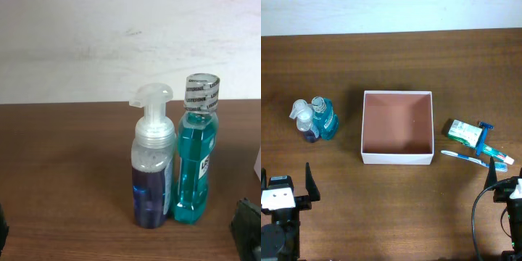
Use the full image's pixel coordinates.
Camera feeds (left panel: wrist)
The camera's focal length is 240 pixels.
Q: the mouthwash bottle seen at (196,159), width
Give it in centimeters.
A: Somewhere near 3.5 cm.
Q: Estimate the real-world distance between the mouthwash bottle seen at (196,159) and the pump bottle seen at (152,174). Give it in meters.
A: Roughly 0.048 m in a straight line.
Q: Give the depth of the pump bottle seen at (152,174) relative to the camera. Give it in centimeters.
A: The camera is 24.2 cm from the pump bottle seen at (152,174).
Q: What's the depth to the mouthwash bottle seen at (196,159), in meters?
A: The camera is 0.241 m from the mouthwash bottle seen at (196,159).
